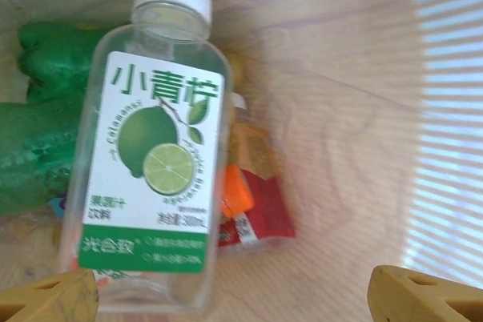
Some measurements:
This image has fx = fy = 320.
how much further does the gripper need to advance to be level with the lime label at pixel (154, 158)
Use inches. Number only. 2.1
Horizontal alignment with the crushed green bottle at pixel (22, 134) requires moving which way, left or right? left
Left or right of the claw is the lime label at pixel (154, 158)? left
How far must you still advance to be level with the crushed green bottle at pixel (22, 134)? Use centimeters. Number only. 9.0
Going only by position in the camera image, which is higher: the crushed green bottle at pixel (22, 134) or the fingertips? the crushed green bottle at pixel (22, 134)
